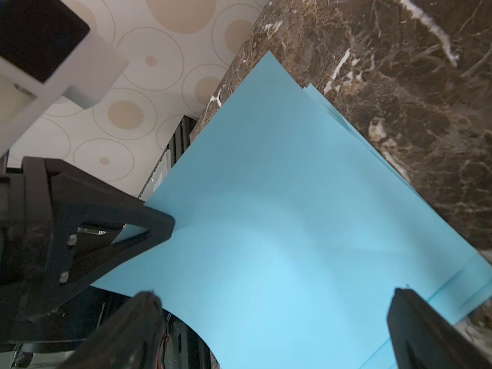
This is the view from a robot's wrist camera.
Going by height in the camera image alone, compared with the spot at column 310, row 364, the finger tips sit higher.
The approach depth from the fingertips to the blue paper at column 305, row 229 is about 90 millimetres.
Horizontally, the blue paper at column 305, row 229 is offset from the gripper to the right.
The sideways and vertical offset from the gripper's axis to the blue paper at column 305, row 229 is 21 millimetres right and 50 millimetres down.
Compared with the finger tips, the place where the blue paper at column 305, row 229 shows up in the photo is higher.
